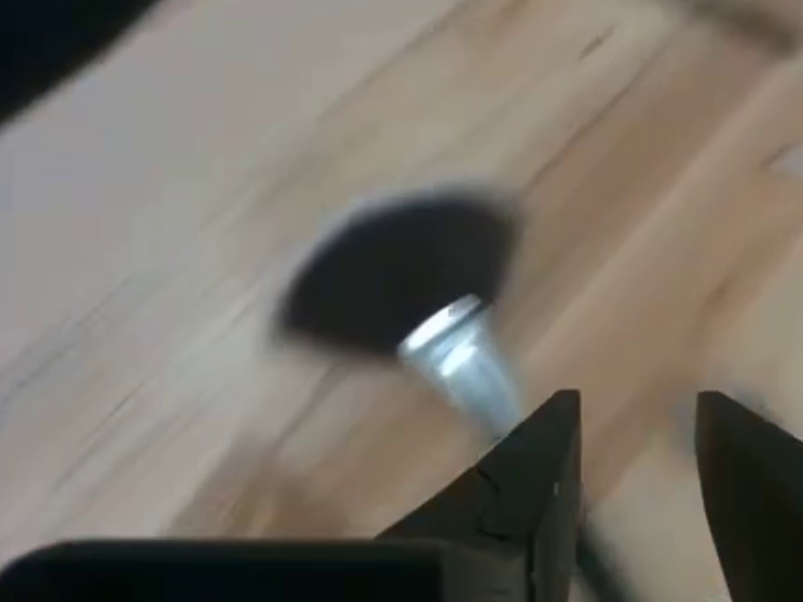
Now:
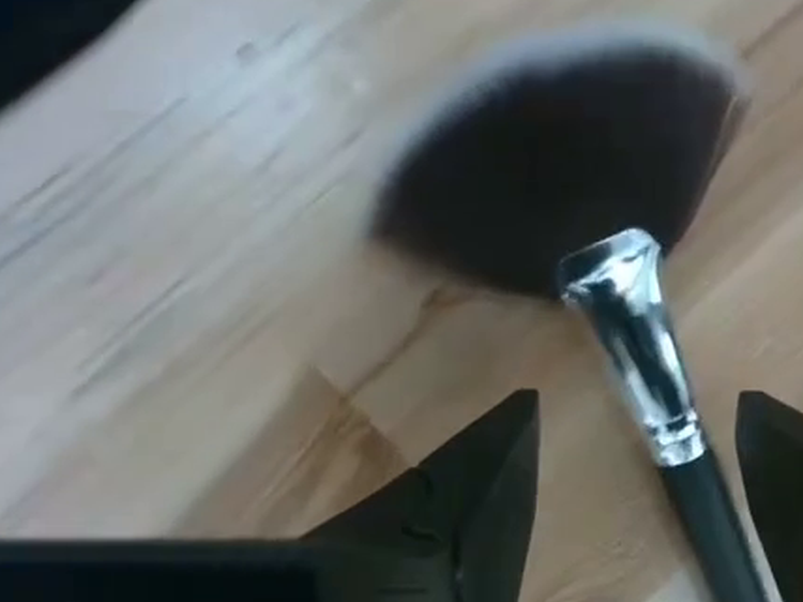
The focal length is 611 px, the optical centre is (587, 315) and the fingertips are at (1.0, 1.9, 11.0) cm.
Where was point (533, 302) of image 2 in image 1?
[391, 376]
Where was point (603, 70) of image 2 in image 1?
[421, 212]
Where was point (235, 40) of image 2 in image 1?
[176, 228]
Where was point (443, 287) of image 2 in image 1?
[327, 374]
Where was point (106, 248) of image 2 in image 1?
[86, 373]
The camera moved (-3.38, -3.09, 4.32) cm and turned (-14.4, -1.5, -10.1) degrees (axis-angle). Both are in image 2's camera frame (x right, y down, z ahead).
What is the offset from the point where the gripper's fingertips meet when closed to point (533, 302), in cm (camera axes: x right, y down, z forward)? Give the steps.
Match in image 1: (391, 376)
Lens distortion: small
With the camera's turn undone = (391, 376) rotated by (14.4, 1.5, 10.1) degrees = (412, 188)
Disparity in x = 412 - 533 = -121 px
Pixels from centre = 412 - 587 = -175 px
Depth = (focal length × move right - pixels from centre × move ahead) / disparity = (611 × (-3.38) - (-175) × 4.32) / (-121) = (-2065.18 - (-756)) / (-121) = -1309.18 / (-121) = 10.8 cm
Right of the camera = (x - centre x) × depth / focal length = (533 - 587) × 10.8 / 611 = -1.0 cm
Down from the camera = (y - centre y) × depth / focal length = (302 - 315) × 10.8 / 611 = -0.2 cm
Offset = (right, down, depth) - fingertips = (-1.0, -0.2, 10.8) - (1.0, 1.9, 11.0) = (-2.0, -2.1, -0.2) cm
Between the fingers? no
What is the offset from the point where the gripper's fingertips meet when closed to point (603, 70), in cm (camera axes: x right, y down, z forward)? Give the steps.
Match in image 1: (421, 212)
Lens distortion: small
With the camera's turn undone = (421, 212) rotated by (14.4, 1.5, 10.1) degrees = (461, 16)
Disparity in x = 461 - 603 = -142 px
Pixels from centre = 461 - 587 = -126 px
Depth = (focal length × move right - pixels from centre × move ahead) / disparity = (611 × (-3.38) - (-126) × 4.32) / (-142) = (-2065.18 - (-544.32)) / (-142) = -1520.86 / (-142) = 10.7 cm
Right of the camera = (x - centre x) × depth / focal length = (603 - 587) × 10.7 / 611 = 0.3 cm
Down from the camera = (y - centre y) × depth / focal length = (70 - 315) × 10.7 / 611 = -4.3 cm
Offset = (right, down, depth) - fingertips = (0.3, -4.3, 10.7) - (1.0, 1.9, 11.0) = (-0.7, -6.2, -0.3) cm
Between the fingers? no
